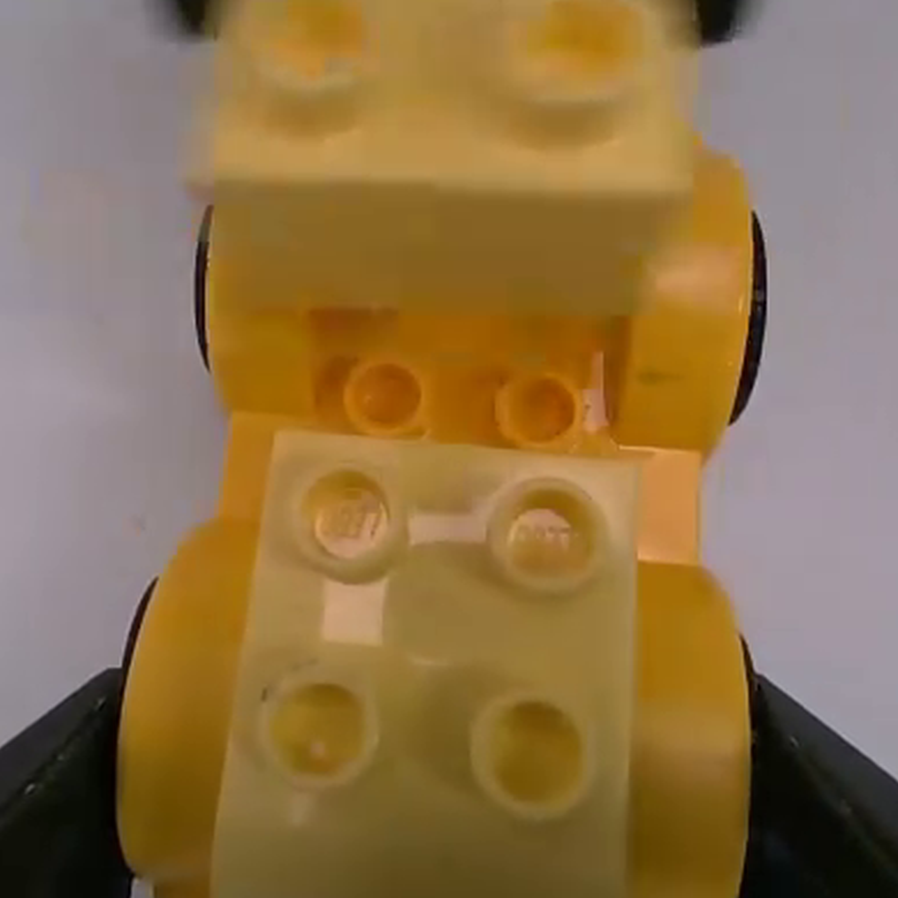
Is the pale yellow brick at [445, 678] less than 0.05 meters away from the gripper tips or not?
Yes
